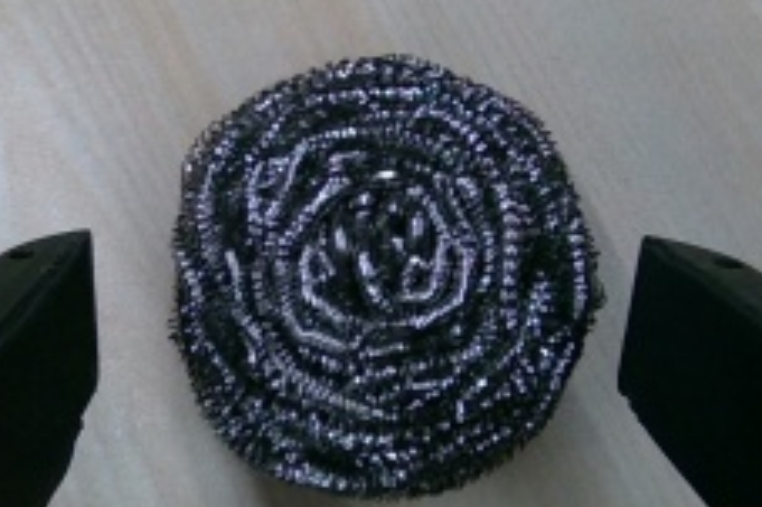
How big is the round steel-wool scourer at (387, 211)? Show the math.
True size ≈ 5.8 cm
Edge pixels: (387, 58), (387, 495)
Size in the image = 495 - 58 = 437 px
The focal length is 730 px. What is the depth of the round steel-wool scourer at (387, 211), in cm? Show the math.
Depth = focal length × true size / size in the image = 730 × 5.8 / 437 = 9.7 cm
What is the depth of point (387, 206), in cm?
9.3
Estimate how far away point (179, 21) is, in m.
0.138
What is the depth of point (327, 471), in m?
0.093
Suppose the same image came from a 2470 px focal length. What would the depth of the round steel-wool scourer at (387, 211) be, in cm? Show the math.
Depth = focal length × true size / size in the image = 2470 × 5.8 / 437 = 32.8 cm
